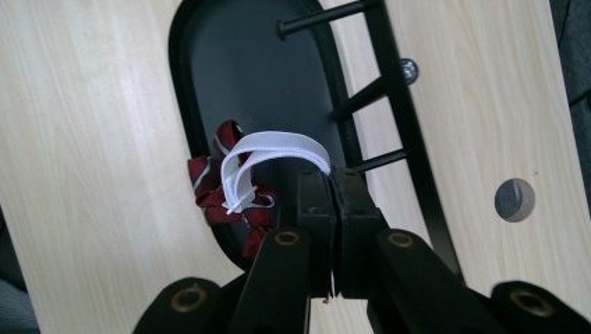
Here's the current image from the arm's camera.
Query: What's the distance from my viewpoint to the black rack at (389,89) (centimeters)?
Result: 14.0
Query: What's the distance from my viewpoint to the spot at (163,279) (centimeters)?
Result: 31.0
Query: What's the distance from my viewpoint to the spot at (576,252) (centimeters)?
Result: 35.0
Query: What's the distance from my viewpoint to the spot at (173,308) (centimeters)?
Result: 5.2
